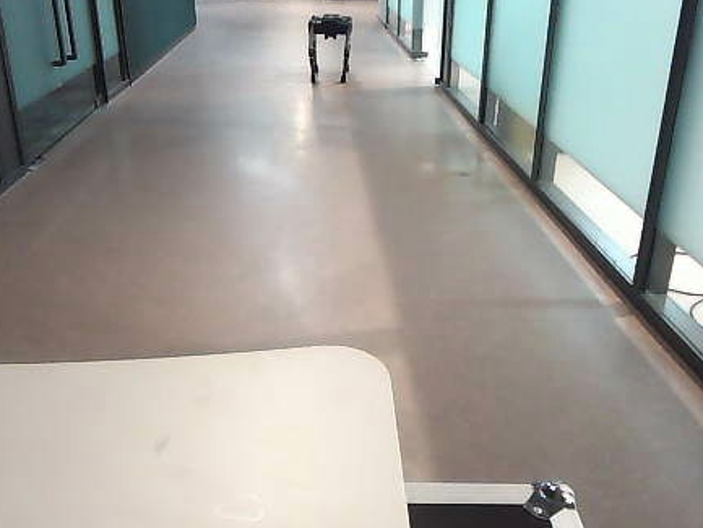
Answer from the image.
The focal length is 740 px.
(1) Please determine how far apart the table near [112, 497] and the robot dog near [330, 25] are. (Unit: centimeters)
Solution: Best guess: 552 centimetres.
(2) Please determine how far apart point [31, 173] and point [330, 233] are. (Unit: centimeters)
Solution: Best guess: 154 centimetres.
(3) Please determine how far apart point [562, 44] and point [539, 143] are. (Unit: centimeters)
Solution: Best guess: 45 centimetres.
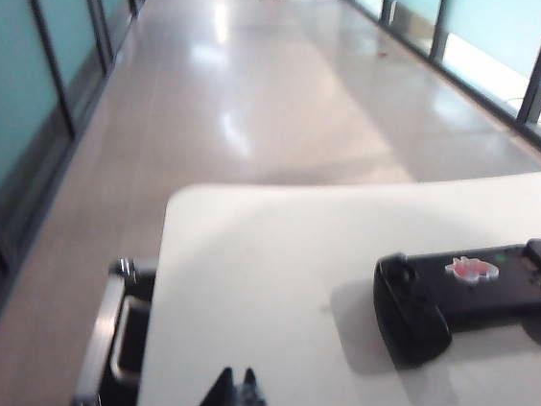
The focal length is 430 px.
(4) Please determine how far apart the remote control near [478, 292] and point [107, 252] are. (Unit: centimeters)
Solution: Best guess: 140 centimetres.
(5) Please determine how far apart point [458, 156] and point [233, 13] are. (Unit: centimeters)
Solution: Best guess: 309 centimetres.
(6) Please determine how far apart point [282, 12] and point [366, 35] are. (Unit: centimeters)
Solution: Best guess: 105 centimetres.
